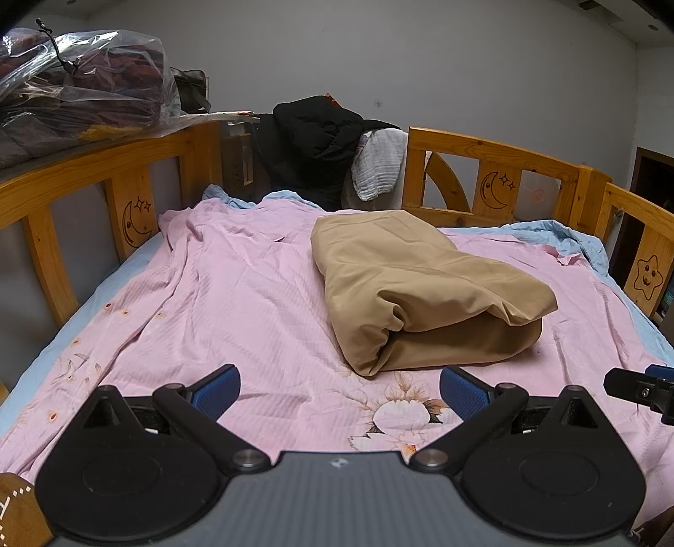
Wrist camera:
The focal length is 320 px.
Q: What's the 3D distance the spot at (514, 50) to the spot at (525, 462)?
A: Straight line: 2.83 m.
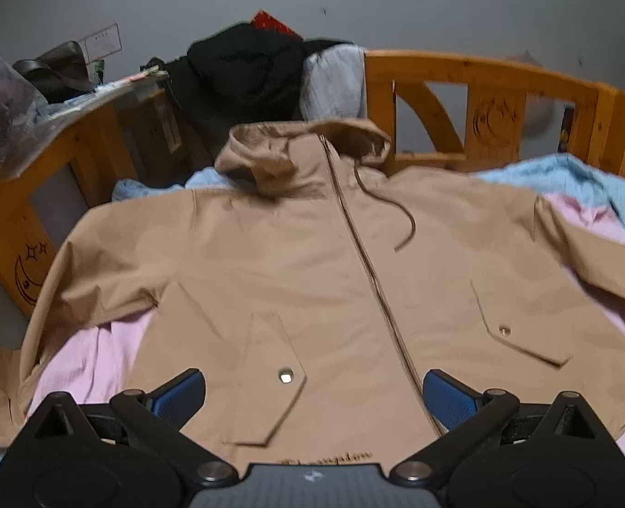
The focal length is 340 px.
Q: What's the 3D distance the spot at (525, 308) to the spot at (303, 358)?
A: Straight line: 0.27 m.
